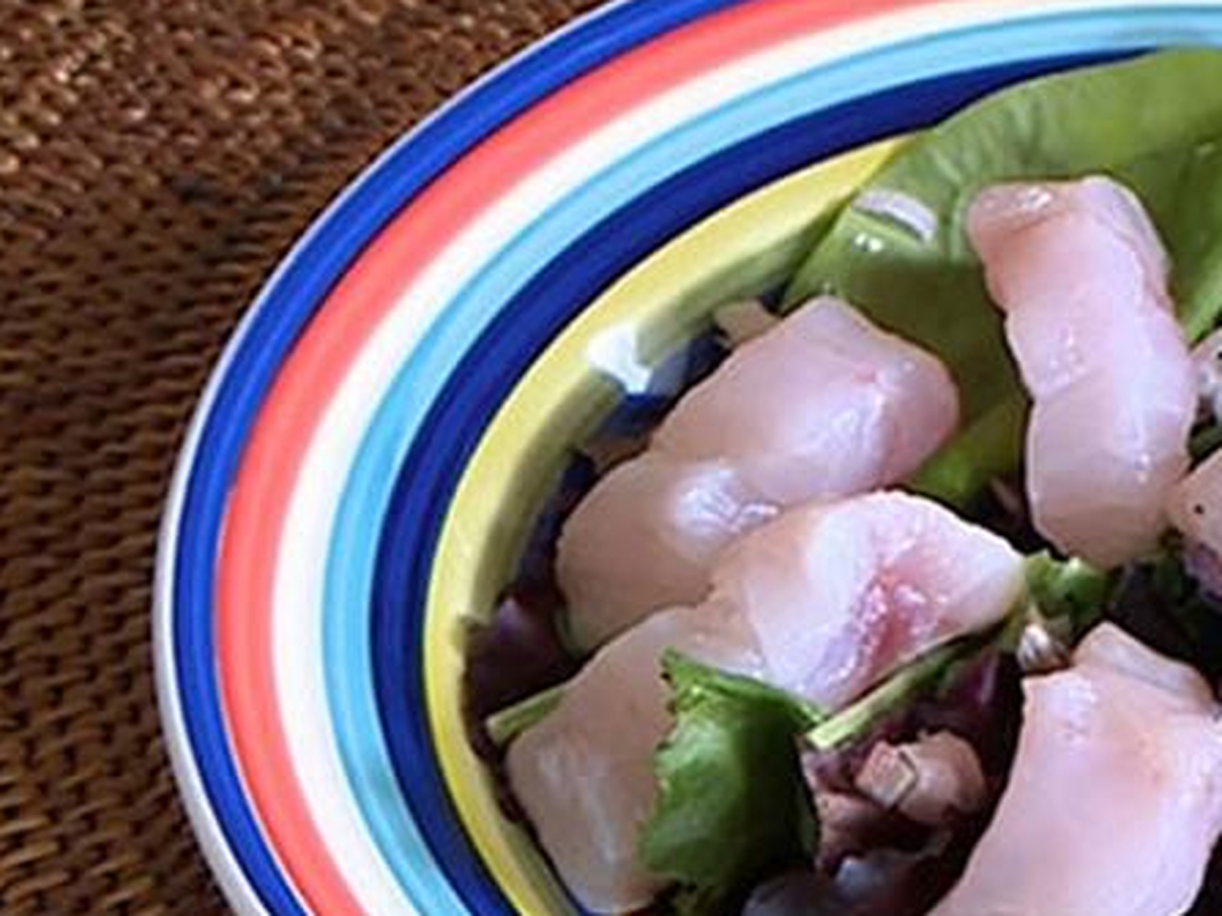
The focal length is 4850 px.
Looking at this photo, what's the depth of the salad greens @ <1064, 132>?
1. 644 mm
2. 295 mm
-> 1
